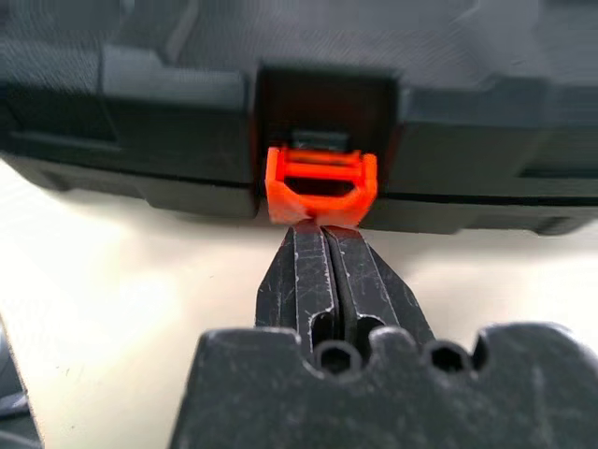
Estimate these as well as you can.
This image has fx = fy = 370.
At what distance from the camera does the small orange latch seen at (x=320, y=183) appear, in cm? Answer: Approximately 9.7 centimeters.
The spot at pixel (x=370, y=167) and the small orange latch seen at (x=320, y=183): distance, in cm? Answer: Straight line: 1.4 centimeters.
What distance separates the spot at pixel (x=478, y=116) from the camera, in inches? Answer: Estimated at 3.3 inches.
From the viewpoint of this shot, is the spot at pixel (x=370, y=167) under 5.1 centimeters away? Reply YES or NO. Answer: NO.
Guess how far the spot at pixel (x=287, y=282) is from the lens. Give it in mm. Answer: The depth is 70 millimeters.
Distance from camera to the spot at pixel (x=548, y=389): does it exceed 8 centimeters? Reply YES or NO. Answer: NO.
